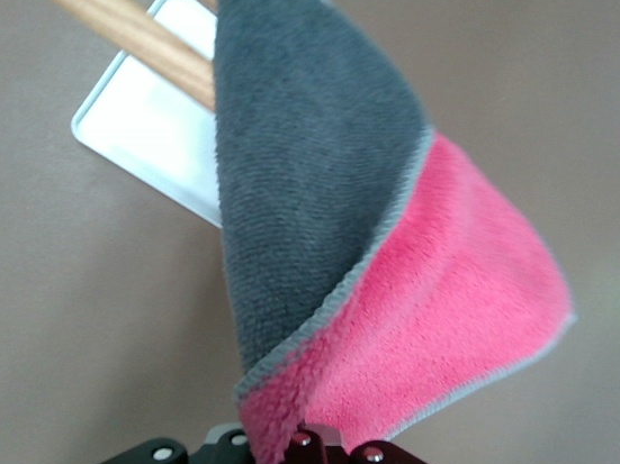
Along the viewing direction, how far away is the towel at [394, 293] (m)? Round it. About 0.17 m.
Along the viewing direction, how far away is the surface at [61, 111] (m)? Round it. About 0.24 m.
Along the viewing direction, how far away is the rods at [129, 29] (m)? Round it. About 0.13 m.
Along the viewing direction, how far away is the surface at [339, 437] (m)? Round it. About 0.13 m.
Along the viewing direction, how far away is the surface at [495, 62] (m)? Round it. About 0.34 m.
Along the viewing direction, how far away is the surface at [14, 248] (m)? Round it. About 0.24 m.
